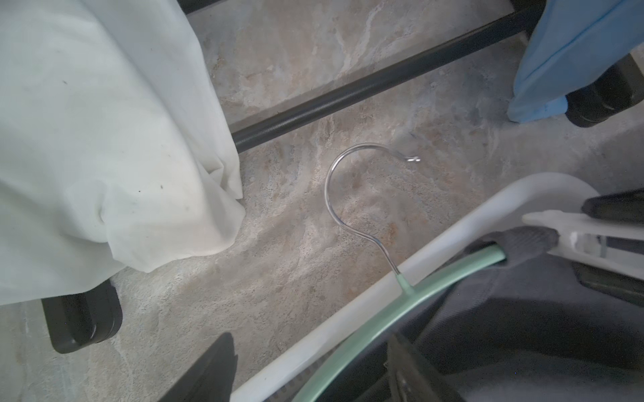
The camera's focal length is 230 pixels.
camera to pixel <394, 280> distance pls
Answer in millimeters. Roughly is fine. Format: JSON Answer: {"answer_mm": 128}
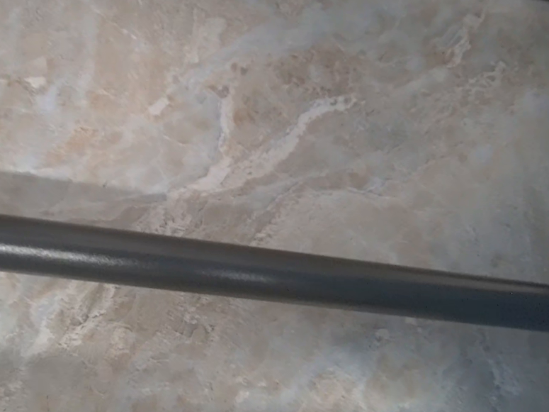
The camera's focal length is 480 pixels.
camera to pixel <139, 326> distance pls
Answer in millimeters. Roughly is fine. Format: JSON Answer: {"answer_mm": 185}
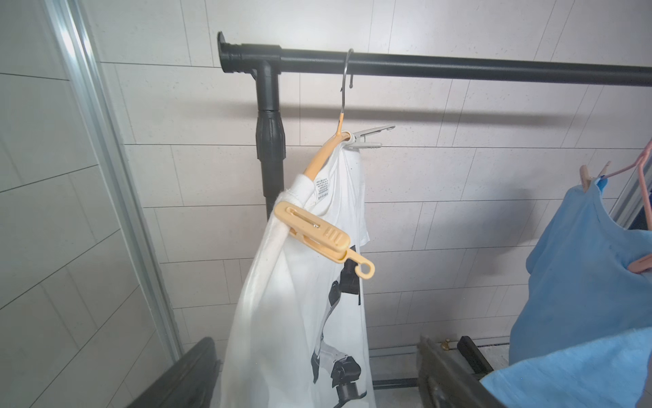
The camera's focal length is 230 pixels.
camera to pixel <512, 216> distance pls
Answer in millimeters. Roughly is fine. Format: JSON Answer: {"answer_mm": 585}
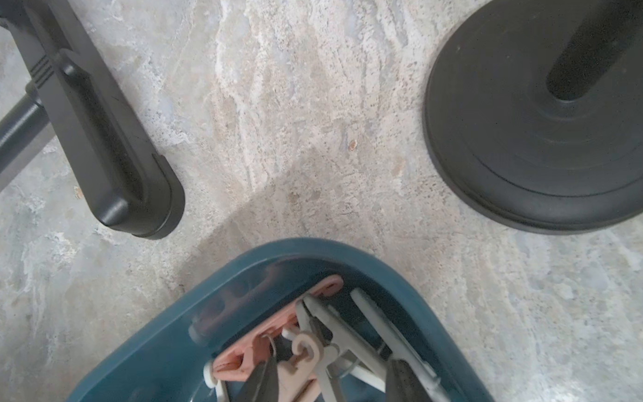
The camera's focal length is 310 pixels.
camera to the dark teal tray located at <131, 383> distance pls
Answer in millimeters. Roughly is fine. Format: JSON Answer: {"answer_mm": 132}
